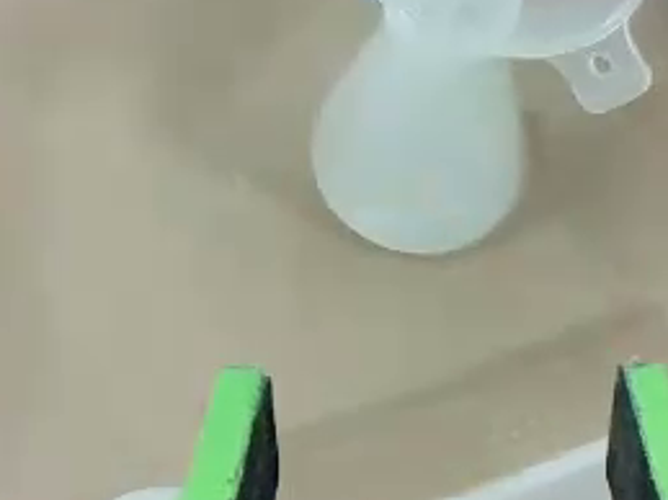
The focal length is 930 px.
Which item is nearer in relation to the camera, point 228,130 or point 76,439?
point 76,439

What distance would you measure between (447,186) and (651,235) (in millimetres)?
111

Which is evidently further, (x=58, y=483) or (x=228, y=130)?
(x=228, y=130)

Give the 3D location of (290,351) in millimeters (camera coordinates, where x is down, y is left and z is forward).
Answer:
(48, 21, 440)

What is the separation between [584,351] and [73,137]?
0.28m

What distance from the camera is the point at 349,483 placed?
423 millimetres

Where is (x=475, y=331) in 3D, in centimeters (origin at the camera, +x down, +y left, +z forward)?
(3.9, -6.7, 44.2)

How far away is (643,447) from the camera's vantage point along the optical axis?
121 mm

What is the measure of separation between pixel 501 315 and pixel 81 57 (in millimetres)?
256

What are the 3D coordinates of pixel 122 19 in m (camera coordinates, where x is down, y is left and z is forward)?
(-0.123, 0.116, 0.487)

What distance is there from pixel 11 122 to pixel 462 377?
0.27 meters

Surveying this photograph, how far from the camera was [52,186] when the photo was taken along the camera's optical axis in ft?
1.52

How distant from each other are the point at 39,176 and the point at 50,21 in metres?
0.09

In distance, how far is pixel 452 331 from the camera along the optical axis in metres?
0.44

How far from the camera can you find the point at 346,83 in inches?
17.95

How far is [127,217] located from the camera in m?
0.46

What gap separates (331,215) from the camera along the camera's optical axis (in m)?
0.46

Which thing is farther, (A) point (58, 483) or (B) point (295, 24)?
(B) point (295, 24)

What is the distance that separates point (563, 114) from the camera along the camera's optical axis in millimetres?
472

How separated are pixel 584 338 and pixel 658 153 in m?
0.11

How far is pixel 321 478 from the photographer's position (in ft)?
1.39
